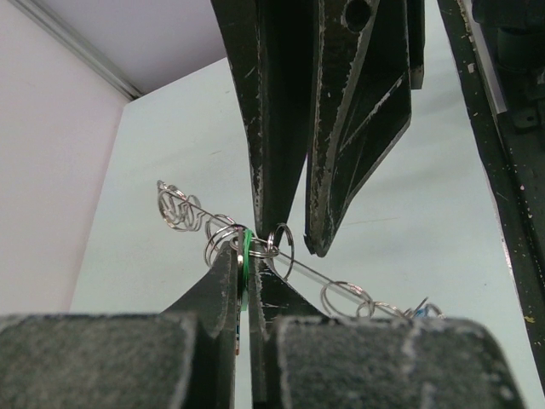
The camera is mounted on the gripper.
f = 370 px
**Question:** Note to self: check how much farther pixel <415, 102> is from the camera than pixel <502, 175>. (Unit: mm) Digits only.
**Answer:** 89

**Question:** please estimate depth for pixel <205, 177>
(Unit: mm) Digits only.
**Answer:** 640

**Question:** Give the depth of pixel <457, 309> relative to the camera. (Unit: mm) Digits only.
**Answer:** 377

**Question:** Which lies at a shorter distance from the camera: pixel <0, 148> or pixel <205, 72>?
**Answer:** pixel <0, 148>

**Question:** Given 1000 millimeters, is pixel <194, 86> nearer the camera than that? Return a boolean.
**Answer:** true

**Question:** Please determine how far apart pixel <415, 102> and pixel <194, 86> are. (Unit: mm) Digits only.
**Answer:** 469

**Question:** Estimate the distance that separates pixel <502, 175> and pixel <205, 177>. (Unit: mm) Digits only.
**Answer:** 433

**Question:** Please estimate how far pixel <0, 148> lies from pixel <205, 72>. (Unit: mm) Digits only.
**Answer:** 420

